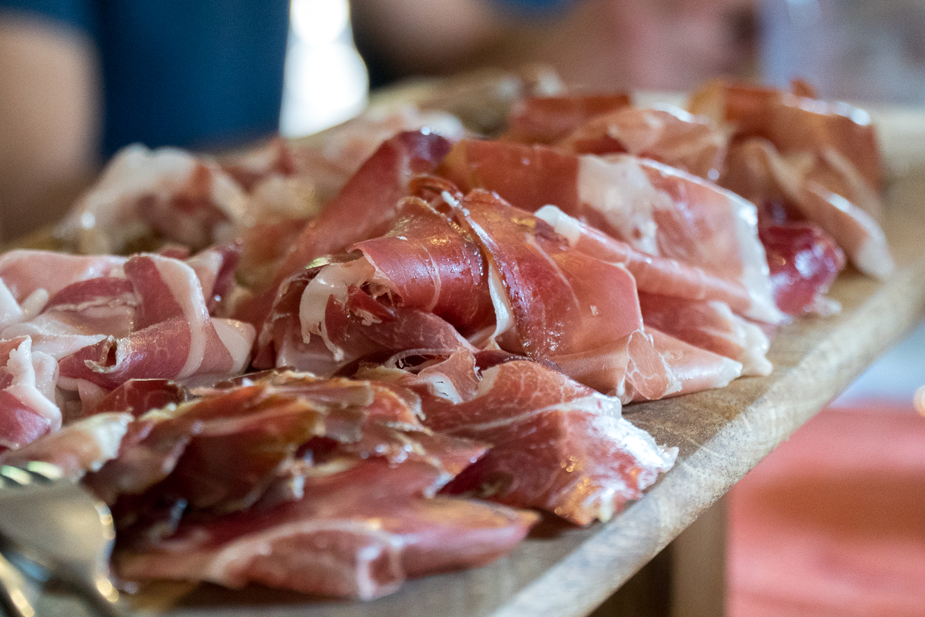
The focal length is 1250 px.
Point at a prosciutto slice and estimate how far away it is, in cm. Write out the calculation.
Location: (337, 535)
Endpoints: (115, 561), (534, 513)
Apparent span = √((534 - 115)² + (561 - 513)²) = 422 px
Real span ≈ 11.0 cm
Depth = focal length × real span / apparent span = 1250 × 11.0 / 422 = 32.6 cm
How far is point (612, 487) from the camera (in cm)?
36.0
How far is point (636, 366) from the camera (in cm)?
42.1
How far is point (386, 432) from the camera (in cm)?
35.5
